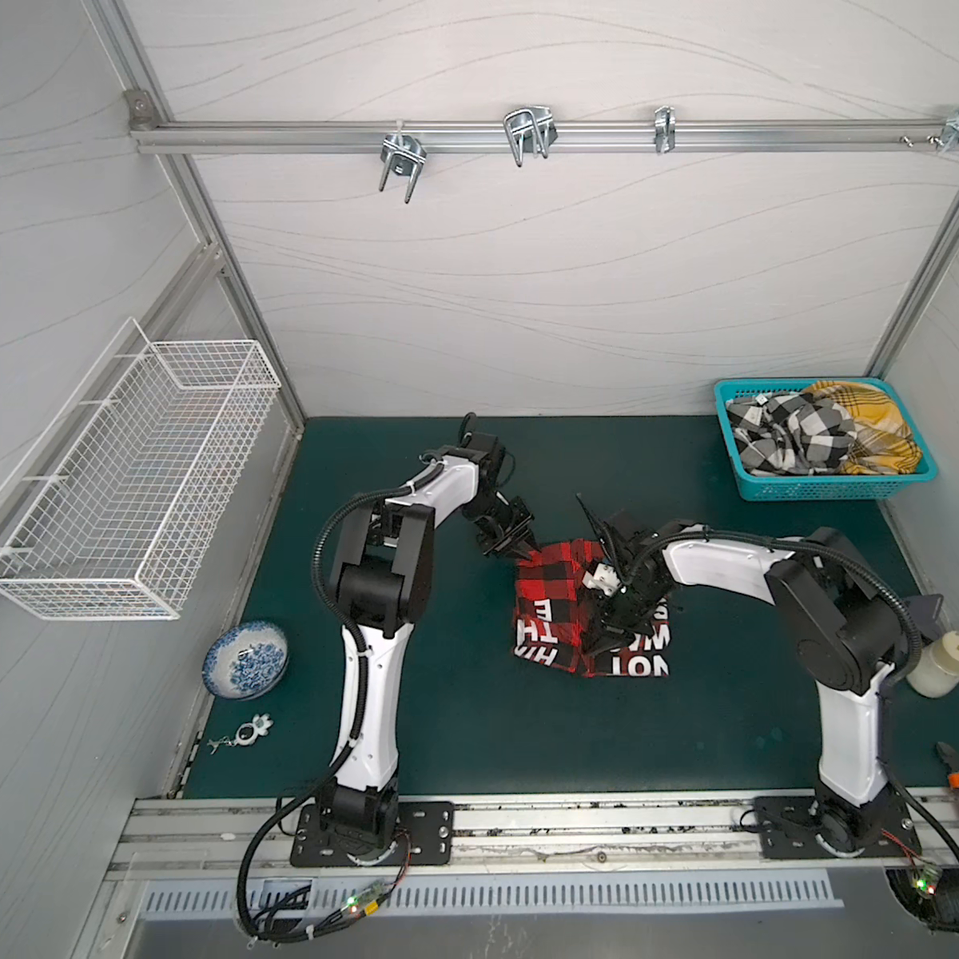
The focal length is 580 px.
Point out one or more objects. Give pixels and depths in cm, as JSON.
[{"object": "black white plaid shirt", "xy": [784, 433], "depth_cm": 111.9}, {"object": "white wire basket", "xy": [118, 506], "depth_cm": 70.0}, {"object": "teal plastic basket", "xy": [751, 487], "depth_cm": 106.8}, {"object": "small metal clamp piece", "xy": [247, 734], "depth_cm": 82.1}, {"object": "aluminium cross rail", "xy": [149, 134], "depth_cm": 79.0}]
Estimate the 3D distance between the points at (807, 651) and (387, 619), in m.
0.414
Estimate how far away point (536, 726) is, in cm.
84.7
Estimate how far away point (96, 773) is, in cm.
70.8
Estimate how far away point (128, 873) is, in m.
0.723
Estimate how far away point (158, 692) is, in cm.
82.8
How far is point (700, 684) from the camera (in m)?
0.892
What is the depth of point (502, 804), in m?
0.785
